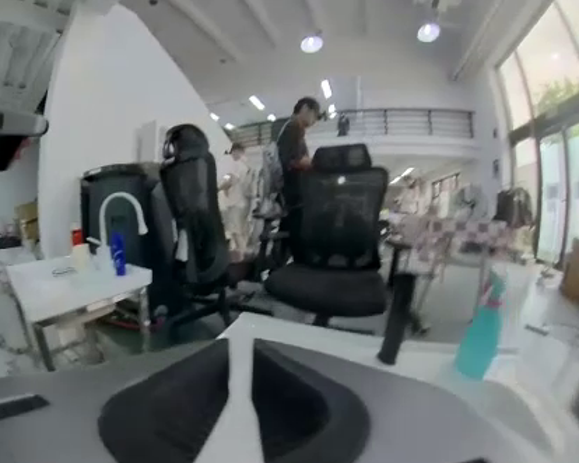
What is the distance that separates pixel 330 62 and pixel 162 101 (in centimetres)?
593.2

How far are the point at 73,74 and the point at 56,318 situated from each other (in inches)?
65.53

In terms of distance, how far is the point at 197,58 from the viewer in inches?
220.30

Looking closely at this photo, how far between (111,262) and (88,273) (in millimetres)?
174

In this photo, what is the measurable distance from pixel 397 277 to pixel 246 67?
329.92 inches

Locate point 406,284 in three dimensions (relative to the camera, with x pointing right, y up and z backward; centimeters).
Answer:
(21.9, -9.6, -37.7)

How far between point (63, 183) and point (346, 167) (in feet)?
5.848

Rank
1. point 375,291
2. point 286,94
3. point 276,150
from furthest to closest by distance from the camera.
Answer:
point 286,94 → point 276,150 → point 375,291

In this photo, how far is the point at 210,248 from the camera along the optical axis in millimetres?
988

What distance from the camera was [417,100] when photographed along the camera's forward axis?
5.244 meters

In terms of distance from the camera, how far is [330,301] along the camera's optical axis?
79.3 cm

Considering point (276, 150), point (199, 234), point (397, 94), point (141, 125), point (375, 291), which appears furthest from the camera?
point (397, 94)

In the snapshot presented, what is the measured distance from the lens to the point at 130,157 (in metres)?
2.056

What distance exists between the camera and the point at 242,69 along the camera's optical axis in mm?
6227

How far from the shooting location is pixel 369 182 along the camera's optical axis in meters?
1.191

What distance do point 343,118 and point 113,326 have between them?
23.957ft

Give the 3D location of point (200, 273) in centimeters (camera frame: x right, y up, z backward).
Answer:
(-42.9, -20.9, -95.5)

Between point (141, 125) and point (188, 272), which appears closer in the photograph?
point (188, 272)

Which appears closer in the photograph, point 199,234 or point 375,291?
point 375,291

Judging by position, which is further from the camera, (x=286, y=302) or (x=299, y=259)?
(x=299, y=259)

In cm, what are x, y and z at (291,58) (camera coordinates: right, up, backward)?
(34.2, 582.3, -606.4)

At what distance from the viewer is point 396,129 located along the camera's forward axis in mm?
5651

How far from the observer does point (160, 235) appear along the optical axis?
1.148 meters
